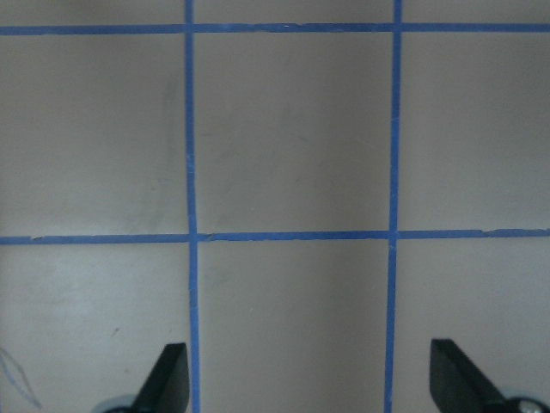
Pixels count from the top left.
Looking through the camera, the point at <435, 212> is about 47 cm away.
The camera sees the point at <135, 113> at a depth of 46 cm.
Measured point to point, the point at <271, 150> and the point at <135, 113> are 16 cm apart.
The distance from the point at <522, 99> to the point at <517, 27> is 8 cm.
